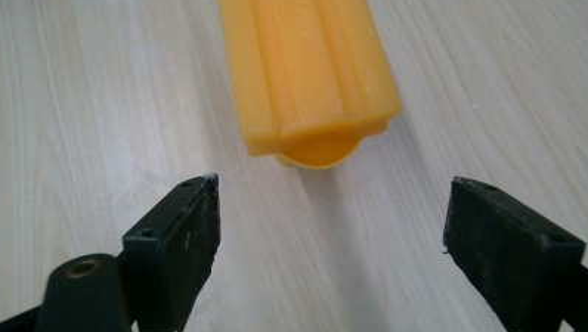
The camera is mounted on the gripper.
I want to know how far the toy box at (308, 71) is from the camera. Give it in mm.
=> 142 mm
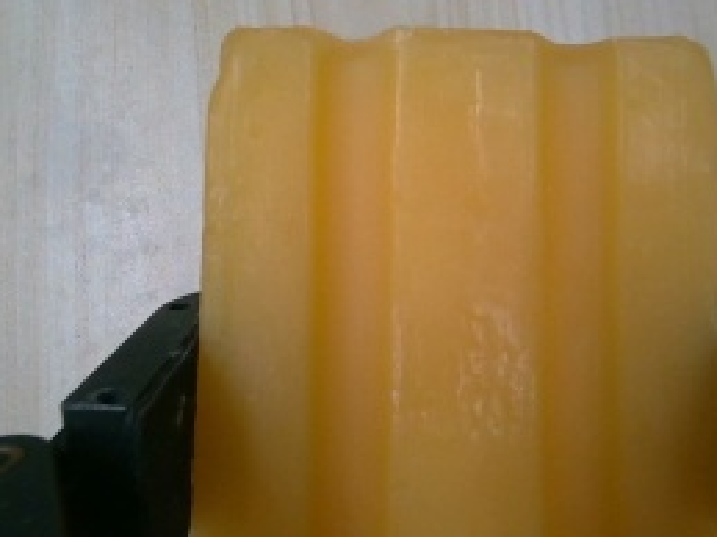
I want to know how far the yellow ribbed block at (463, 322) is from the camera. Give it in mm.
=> 73 mm
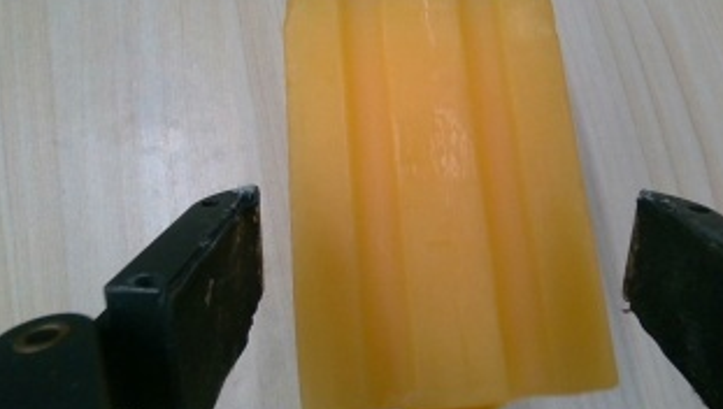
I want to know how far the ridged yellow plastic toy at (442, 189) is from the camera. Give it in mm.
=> 118 mm
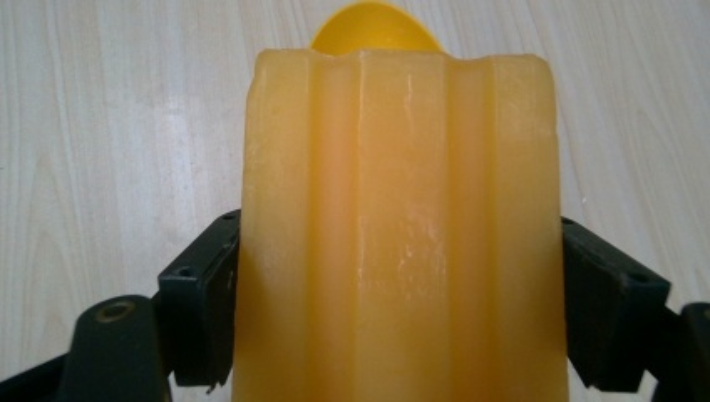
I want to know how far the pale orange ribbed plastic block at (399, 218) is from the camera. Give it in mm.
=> 73 mm
